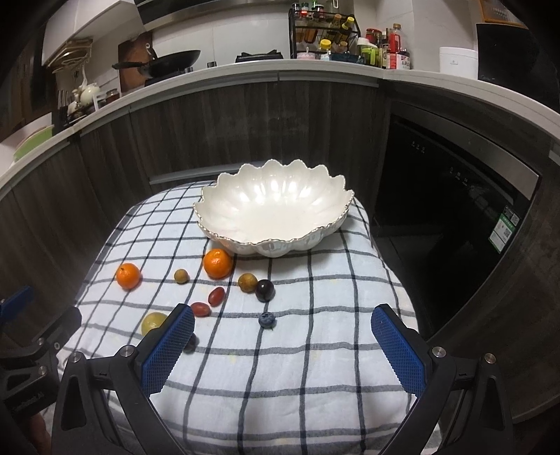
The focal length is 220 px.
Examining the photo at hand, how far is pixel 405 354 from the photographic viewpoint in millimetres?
68

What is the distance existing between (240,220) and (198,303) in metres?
0.200

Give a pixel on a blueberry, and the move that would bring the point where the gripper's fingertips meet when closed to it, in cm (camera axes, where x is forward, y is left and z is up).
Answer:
[267,319], offset (12.1, 1.9, -5.7)

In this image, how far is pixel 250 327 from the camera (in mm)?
256

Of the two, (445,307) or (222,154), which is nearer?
(445,307)

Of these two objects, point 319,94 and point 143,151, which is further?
point 143,151

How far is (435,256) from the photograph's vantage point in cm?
49.8

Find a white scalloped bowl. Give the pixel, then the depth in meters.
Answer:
(273, 217), 0.423 meters

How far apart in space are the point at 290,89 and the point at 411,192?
1.716 feet

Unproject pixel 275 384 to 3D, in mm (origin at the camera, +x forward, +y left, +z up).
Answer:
(198, 8, -154)

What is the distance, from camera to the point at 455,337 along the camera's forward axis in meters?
0.373

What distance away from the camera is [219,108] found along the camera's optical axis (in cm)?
62.8

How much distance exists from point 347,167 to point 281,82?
41.4 cm

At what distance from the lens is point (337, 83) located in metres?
0.575

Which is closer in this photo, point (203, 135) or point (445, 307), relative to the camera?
point (445, 307)

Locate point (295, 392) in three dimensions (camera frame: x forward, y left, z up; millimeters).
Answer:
(189, -14, -159)

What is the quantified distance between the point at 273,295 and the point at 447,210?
0.472m

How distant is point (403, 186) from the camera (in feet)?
2.077

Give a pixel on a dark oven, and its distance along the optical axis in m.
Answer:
(452, 196), 0.396 m

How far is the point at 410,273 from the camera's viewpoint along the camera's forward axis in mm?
638
